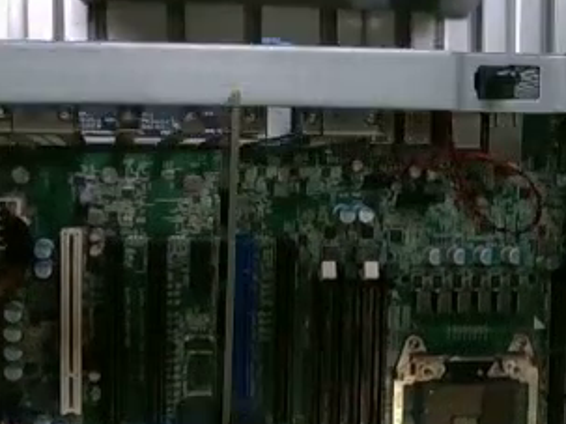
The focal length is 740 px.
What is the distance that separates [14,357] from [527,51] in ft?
1.007

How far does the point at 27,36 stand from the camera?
344 mm

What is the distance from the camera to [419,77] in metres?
0.221

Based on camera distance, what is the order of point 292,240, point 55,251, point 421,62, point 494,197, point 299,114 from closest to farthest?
point 421,62 → point 299,114 → point 55,251 → point 292,240 → point 494,197

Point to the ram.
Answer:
(230, 277)

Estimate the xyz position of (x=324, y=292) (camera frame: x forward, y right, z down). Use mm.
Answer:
(375, 19, 40)

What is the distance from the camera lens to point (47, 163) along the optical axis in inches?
13.42

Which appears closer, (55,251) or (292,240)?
(55,251)

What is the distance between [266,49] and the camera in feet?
0.685

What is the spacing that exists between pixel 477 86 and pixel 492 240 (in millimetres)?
185

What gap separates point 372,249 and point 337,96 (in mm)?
176

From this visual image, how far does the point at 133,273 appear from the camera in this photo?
0.352 metres

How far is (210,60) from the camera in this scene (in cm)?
20.5

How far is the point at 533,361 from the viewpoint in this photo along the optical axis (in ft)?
1.334

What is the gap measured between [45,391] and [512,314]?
0.791ft

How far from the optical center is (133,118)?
0.248 meters

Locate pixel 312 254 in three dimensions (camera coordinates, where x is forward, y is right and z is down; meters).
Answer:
(0.375, 0.014, 0.021)

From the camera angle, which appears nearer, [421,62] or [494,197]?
[421,62]
